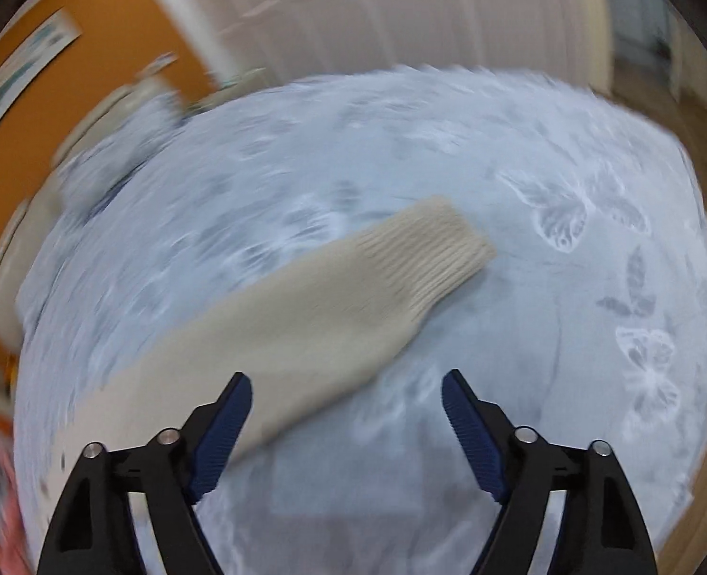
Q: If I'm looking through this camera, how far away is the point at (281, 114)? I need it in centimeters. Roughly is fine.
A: 50 centimetres
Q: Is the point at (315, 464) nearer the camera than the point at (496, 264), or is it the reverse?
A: The point at (315, 464)
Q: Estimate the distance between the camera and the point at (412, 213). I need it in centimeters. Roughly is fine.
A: 18 centimetres
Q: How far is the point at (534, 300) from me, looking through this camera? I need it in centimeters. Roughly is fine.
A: 16 centimetres
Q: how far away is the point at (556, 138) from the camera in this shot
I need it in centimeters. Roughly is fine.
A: 23 centimetres
